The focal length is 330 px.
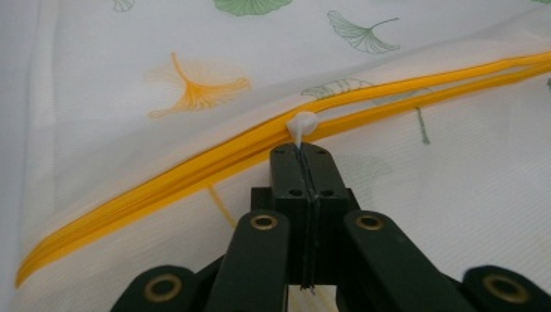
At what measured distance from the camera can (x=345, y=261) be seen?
7.3 cm

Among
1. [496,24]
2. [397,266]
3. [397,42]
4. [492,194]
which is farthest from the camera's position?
[496,24]

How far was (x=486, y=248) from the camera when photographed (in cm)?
14.1

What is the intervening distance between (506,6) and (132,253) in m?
0.339

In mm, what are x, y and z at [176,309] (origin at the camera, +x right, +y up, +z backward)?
(-16, -25, -52)

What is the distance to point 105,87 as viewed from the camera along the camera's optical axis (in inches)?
6.33

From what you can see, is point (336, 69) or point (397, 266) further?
point (336, 69)

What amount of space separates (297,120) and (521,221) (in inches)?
4.53

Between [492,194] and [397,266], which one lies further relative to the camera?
[492,194]

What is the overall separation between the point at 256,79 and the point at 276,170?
0.325 ft

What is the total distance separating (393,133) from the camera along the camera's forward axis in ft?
0.546

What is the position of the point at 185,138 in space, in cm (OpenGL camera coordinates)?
(-4.2, 0.8, -14.9)

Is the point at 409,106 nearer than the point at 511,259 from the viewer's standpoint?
No

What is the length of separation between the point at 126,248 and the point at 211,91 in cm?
9.6

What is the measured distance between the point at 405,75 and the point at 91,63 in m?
0.167

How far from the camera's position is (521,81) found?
0.199m

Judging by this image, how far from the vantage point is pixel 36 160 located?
0.437ft

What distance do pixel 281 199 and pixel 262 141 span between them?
49mm

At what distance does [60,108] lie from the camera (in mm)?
150

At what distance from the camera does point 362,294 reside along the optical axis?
0.066 m

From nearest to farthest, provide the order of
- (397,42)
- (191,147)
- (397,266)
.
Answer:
(397,266)
(191,147)
(397,42)

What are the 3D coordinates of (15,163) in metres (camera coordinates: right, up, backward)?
(-0.109, -0.003, -0.132)

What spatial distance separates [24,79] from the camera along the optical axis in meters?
0.157
